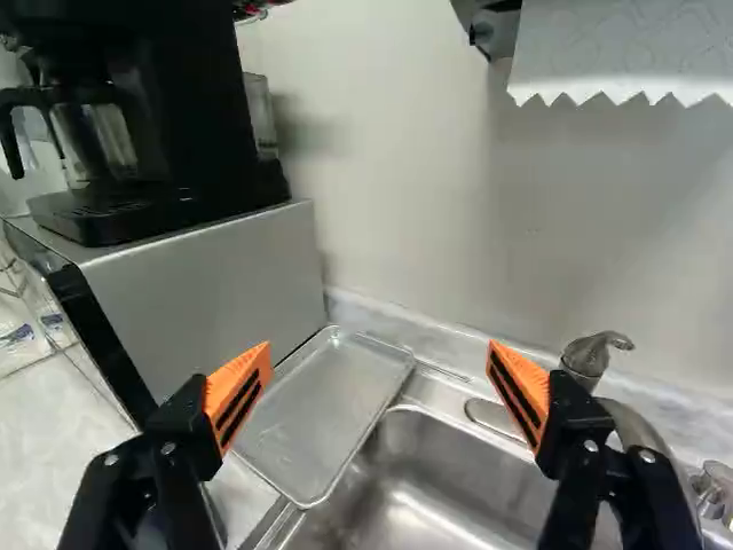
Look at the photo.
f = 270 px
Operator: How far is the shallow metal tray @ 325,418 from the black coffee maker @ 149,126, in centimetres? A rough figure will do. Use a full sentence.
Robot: The shallow metal tray @ 325,418 and the black coffee maker @ 149,126 sit about 49 centimetres from each other.
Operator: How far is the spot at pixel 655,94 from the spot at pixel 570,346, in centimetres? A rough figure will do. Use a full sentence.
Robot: The spot at pixel 655,94 and the spot at pixel 570,346 sit about 29 centimetres from each other.
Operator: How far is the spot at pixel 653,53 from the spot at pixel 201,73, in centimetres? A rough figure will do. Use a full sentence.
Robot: The spot at pixel 653,53 and the spot at pixel 201,73 sit about 48 centimetres from each other.
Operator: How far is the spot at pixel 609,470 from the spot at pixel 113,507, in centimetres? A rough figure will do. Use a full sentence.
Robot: The spot at pixel 609,470 and the spot at pixel 113,507 sit about 17 centimetres from each other.
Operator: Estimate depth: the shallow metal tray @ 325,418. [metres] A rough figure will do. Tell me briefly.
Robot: The shallow metal tray @ 325,418 sits 0.47 metres from the camera.
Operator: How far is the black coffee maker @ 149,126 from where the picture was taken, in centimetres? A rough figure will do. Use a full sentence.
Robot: Measured from the camera, the black coffee maker @ 149,126 is 33 centimetres away.
